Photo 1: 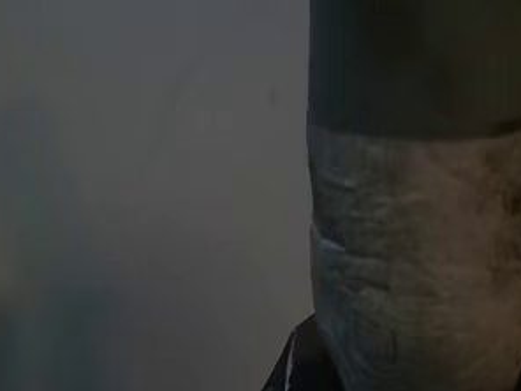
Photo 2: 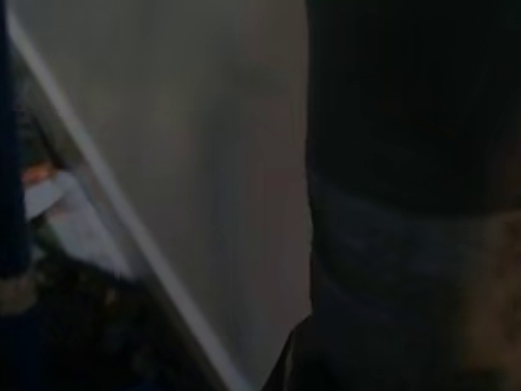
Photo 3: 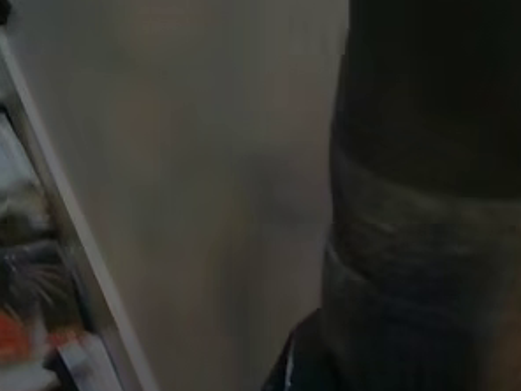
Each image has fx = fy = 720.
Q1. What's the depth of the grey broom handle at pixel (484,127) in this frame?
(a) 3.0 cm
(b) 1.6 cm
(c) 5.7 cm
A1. (c) 5.7 cm

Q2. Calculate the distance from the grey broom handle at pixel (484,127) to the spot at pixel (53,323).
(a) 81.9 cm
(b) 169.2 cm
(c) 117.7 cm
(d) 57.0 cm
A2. (a) 81.9 cm

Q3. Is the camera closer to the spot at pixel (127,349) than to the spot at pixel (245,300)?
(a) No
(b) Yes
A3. (a) No

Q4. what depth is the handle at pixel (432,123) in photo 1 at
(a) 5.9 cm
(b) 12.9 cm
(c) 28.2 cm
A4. (a) 5.9 cm

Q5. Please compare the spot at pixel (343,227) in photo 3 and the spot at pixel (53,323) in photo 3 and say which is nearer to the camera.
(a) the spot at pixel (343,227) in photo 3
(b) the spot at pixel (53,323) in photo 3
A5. (a) the spot at pixel (343,227) in photo 3

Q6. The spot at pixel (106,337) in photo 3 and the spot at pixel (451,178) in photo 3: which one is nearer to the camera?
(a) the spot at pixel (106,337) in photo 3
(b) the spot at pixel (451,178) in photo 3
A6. (b) the spot at pixel (451,178) in photo 3

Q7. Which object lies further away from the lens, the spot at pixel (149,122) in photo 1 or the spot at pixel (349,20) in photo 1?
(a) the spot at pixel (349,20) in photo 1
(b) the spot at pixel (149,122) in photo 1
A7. (b) the spot at pixel (149,122) in photo 1

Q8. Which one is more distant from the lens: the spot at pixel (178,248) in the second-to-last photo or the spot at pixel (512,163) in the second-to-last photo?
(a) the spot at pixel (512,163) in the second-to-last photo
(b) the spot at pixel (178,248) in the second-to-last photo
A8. (b) the spot at pixel (178,248) in the second-to-last photo

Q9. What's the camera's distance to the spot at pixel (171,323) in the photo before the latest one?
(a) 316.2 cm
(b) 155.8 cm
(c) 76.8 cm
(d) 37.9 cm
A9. (c) 76.8 cm

